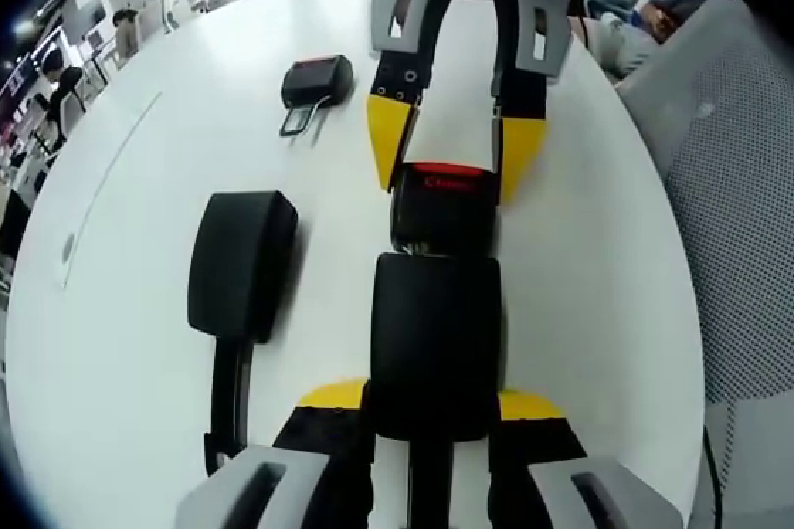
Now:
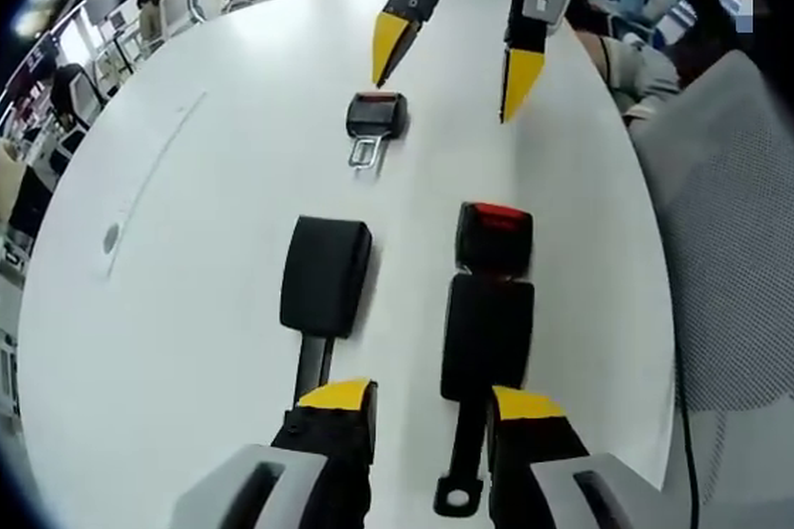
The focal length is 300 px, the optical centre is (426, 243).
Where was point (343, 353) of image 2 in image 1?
[264, 361]
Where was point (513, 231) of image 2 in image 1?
[468, 193]
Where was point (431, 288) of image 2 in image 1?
[363, 273]
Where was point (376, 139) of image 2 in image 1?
[313, 106]
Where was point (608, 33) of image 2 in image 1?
[586, 15]
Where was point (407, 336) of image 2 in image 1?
[338, 337]
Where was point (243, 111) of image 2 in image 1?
[190, 104]
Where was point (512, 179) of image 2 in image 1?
[472, 139]
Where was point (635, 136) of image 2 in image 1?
[620, 94]
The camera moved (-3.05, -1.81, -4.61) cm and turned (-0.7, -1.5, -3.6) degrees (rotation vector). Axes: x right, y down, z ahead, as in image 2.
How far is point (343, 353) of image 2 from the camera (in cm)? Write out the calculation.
Same point in image 1: (264, 361)
Lens distortion: too large to triangulate
Depth by eye ≈ 18.0 cm
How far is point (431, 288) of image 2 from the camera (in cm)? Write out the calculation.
Same point in image 1: (363, 273)
Lens distortion: small
Without the rotation = (363, 273) rotated by (0.7, 1.5, 3.6) degrees = (370, 265)
Parallax in x = 370 - 431 = -61 px
Pixels from centre = 370 - 426 = -56 px
Depth = (focal length × move right - pixels from centre × move ahead) / parallax = (300 × (-3.05) - (-56) × (-4.61)) / (-61) = (-915 - 258.16) / (-61) = -1173.16 / (-61) = 19.2 cm
